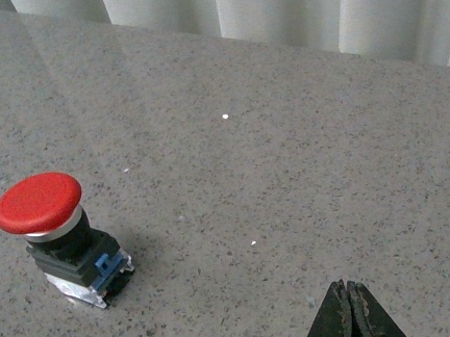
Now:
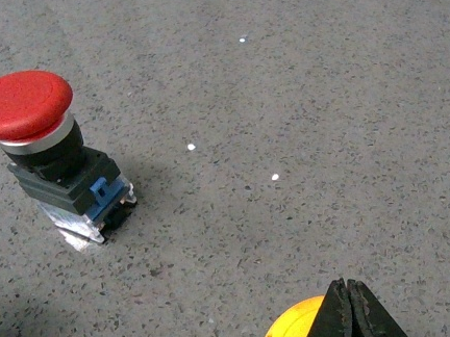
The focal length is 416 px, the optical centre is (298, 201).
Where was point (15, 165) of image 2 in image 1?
[32, 248]
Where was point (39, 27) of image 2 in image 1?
[47, 110]
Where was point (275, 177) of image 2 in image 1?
[253, 243]
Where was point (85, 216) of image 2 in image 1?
[91, 287]
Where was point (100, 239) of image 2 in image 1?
[103, 305]
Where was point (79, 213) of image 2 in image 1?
[86, 285]
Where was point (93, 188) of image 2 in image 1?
[97, 263]
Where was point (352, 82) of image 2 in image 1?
[320, 152]
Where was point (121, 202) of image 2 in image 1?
[121, 271]
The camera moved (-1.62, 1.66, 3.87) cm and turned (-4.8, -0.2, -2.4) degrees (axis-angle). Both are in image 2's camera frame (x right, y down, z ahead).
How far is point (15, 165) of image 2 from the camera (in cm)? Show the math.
In image 1: (32, 248)
Lens distortion: small
Corrected for the turn = (32, 248) rotated by (4.8, 0.2, 2.4) degrees = (34, 202)
Shift in y = 202 - 165 = 37 px
Pixels from centre = 202 - 201 = 1 px
Depth = (focal length × move down - pixels from centre × move ahead) / shift = (416 × 1.66 - 1 × 3.87) / 37 = (690.56 - 3.87) / 37 = 686.69 / 37 = 18.6 cm
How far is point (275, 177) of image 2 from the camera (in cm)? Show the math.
In image 1: (253, 243)
Lens distortion: small
Corrected for the turn = (253, 243) rotated by (4.8, 0.2, 2.4) degrees = (254, 206)
Shift in y = 206 - 177 = 29 px
Pixels from centre = 206 - 201 = 5 px
Depth = (focal length × move down - pixels from centre × move ahead) / shift = (416 × 1.66 - 5 × 3.87) / 29 = (690.56 - 19.35) / 29 = 671.21 / 29 = 23.1 cm
